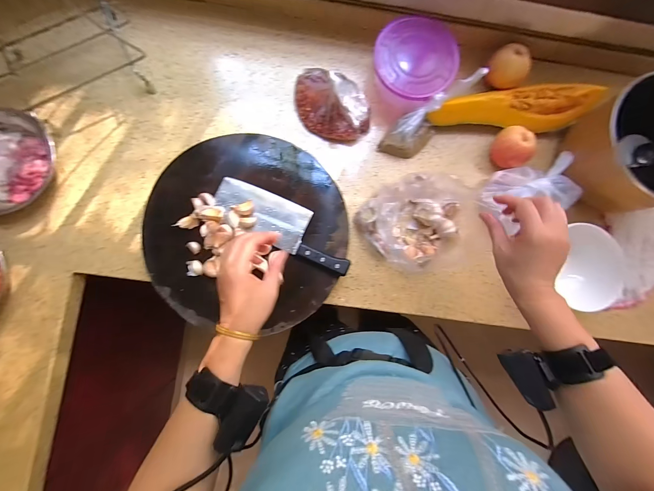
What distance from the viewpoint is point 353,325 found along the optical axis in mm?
1186

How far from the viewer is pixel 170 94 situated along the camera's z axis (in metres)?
0.578

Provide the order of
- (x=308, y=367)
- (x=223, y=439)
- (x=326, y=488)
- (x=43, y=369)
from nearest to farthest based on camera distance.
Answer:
(x=326, y=488) → (x=223, y=439) → (x=308, y=367) → (x=43, y=369)

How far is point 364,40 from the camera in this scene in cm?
60.6

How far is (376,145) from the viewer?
596mm

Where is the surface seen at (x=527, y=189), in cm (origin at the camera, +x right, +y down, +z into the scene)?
(38.6, -10.7, 55.0)

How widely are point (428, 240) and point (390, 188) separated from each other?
135 mm

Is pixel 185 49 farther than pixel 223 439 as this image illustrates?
Yes

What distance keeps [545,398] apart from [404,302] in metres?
0.267

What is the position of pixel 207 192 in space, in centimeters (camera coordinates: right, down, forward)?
(-22.0, -9.7, 52.5)

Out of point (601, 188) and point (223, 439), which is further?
point (601, 188)

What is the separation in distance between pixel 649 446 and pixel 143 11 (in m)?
0.988

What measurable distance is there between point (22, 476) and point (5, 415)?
0.371 ft

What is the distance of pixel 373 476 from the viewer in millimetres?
197

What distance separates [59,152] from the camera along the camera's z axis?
0.551m

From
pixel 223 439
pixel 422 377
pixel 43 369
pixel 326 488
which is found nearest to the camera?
pixel 326 488

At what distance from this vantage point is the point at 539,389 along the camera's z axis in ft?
1.088

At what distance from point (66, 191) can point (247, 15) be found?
516 millimetres

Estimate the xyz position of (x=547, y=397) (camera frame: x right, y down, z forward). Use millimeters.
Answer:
(254, 174, 328)

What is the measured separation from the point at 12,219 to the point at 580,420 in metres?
0.933

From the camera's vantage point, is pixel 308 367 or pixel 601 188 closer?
pixel 308 367

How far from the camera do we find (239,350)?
346 mm

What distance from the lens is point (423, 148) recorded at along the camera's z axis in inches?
23.74
